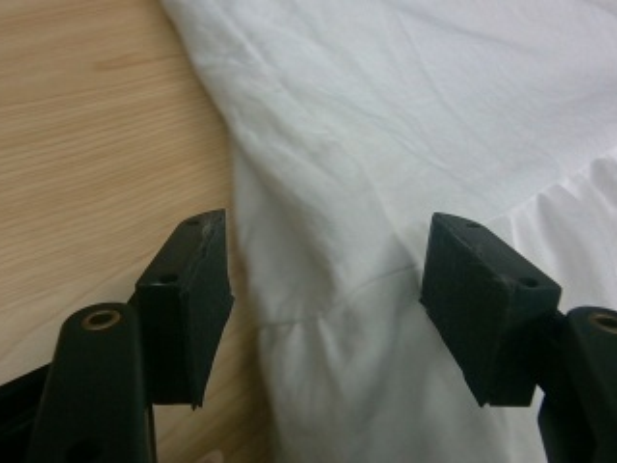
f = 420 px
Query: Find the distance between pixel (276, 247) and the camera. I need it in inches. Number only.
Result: 5.4
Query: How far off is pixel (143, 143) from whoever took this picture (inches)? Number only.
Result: 6.2
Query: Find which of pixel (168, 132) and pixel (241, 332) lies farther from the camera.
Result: pixel (168, 132)
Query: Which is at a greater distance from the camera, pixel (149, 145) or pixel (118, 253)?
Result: pixel (149, 145)
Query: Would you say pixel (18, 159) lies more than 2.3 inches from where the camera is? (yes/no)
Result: Yes
